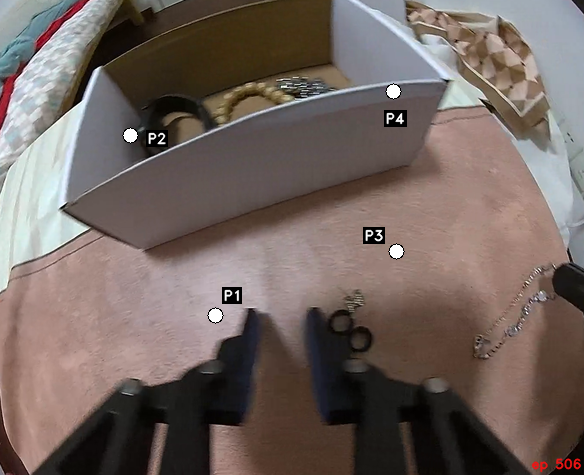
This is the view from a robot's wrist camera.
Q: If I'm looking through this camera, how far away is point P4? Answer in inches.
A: 3.5 inches
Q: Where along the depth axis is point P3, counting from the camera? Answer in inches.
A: 5.4 inches
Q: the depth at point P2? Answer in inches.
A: 6.1 inches
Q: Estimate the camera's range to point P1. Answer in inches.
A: 5.3 inches
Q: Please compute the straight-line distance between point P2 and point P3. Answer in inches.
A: 7.5 inches
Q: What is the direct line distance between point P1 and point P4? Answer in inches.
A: 5.4 inches
